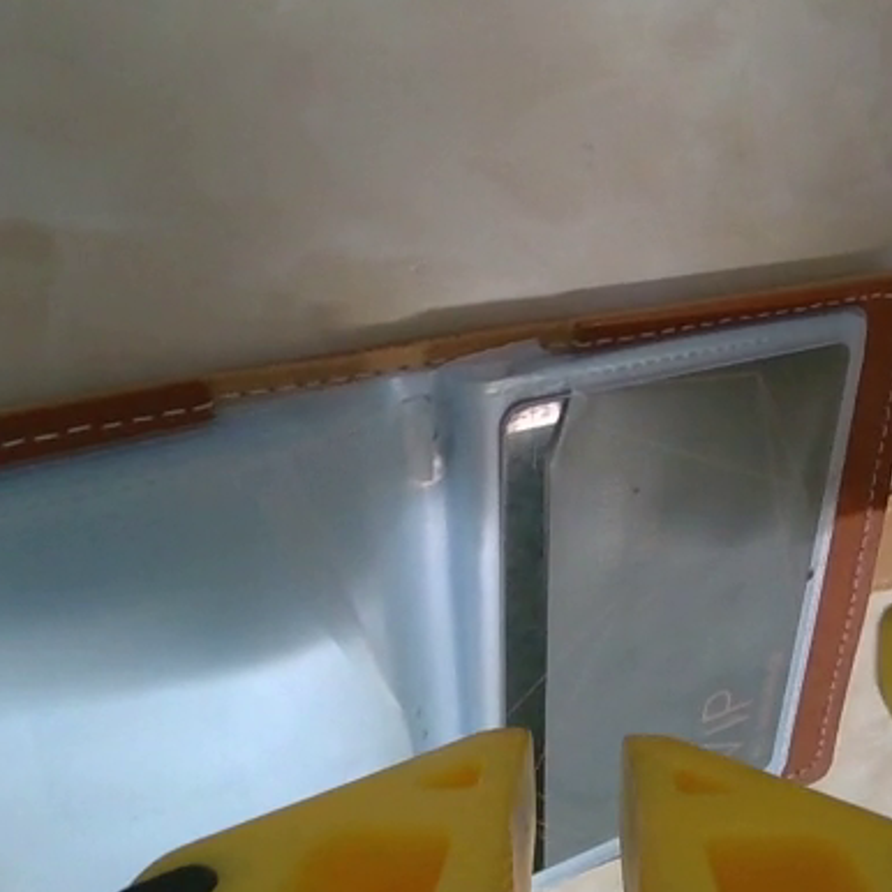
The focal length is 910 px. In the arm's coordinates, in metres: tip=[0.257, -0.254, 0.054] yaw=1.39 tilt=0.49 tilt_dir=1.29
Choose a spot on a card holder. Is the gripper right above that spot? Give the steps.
Card holder: at (590, 530)
Going straight down, the gripper lands at: (471, 612)
Error right in the image ≈ 0.016 m
Error up in the image ≈ 0.008 m
Image right, in the arm's axes = (cos(yaw), sin(yaw)) = (cos(1.39), sin(1.39)) = (0.180, 0.984)
Image up, in the arm's axes = (-sin(yaw), cos(yaw)) = (-0.984, 0.180)
Move = error right × image right + error up × image up = 0.016 × (0.180, 0.984) + 0.008 × (-0.984, 0.180) = (-0.005, 0.017) m
Target = tip + move = (0.257, -0.254) + (-0.005, 0.017) = (0.252, -0.237) m
Length of the move = √((-0.005)² + 0.017²) = 0.018 m
Lined up (within 0.02 m)? 0.018 < 0.02, so yes
